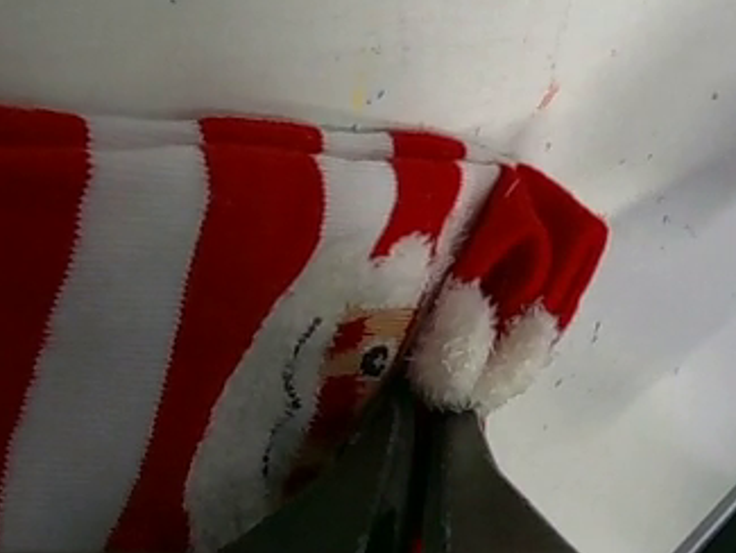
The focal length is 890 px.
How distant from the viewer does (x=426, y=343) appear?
0.133m

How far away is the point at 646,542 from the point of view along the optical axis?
1.121ft

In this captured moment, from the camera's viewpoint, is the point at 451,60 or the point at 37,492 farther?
the point at 451,60

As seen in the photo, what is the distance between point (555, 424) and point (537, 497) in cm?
2.5

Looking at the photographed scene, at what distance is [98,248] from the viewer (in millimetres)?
93

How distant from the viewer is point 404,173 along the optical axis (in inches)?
4.71

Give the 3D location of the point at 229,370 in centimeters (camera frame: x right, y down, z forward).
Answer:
(-1.7, 1.2, 11.3)

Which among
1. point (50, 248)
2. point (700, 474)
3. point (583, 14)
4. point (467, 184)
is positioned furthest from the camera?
point (700, 474)

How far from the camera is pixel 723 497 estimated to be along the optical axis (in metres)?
0.411

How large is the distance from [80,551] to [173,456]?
15 mm

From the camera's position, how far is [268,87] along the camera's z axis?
11.1cm

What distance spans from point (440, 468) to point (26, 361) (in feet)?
0.156

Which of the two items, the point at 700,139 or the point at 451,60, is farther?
the point at 700,139

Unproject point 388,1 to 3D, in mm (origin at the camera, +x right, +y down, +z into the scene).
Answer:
(3, -36, 119)

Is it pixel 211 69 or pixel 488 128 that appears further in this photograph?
pixel 488 128

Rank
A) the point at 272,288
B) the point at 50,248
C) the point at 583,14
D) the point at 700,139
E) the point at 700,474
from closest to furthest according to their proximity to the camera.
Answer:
the point at 50,248
the point at 272,288
the point at 583,14
the point at 700,139
the point at 700,474

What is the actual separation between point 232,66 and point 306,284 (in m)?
0.028

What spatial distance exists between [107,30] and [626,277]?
0.153 m

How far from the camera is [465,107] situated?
140 mm

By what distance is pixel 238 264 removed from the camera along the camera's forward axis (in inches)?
4.15

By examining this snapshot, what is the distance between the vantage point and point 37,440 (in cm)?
9.9

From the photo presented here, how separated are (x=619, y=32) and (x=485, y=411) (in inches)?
3.00

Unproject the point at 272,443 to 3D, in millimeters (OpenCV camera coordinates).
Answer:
(-13, 24, 127)
